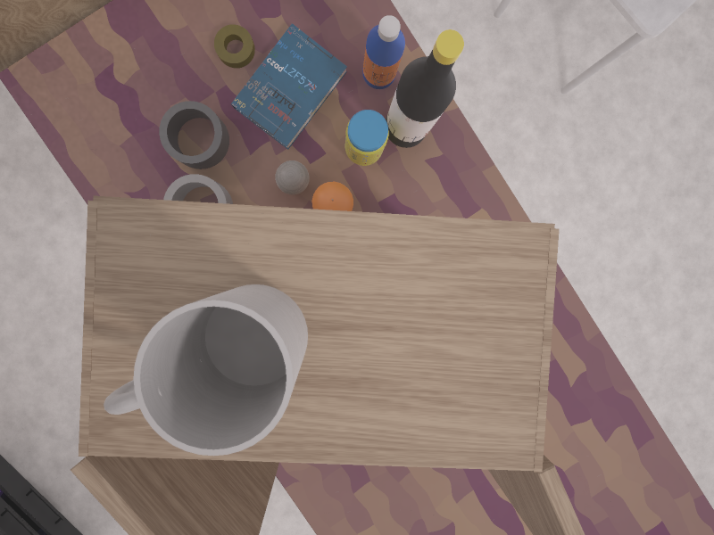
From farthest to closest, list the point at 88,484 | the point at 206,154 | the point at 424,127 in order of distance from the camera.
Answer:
1. the point at 206,154
2. the point at 424,127
3. the point at 88,484

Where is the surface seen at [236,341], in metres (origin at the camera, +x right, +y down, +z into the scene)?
(-0.085, 0.053, 0.307)

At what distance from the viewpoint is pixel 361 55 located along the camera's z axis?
2.485 ft

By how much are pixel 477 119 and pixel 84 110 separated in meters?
1.312

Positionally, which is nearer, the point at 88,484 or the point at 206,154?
the point at 88,484

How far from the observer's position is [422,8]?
1.609 m

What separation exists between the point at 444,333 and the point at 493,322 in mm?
38

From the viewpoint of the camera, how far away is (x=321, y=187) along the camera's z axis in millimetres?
710

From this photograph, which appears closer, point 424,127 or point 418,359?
point 418,359

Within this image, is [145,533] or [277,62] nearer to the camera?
[145,533]

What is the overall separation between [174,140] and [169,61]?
0.139m

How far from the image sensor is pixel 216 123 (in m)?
0.704

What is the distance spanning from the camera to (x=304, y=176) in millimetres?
714

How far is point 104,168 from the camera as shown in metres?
0.745

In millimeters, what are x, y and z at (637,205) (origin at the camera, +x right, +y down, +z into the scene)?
(1078, -238, 1669)

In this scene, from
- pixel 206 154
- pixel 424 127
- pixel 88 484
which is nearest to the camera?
pixel 88 484

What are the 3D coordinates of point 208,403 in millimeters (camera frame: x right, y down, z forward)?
(-88, 81, 258)

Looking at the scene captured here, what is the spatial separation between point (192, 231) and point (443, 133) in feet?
1.883

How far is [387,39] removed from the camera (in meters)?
0.612

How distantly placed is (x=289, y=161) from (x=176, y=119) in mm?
200

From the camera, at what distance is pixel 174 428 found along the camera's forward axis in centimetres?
21.4

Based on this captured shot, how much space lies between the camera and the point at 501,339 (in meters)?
0.319

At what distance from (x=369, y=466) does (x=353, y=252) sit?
598 millimetres
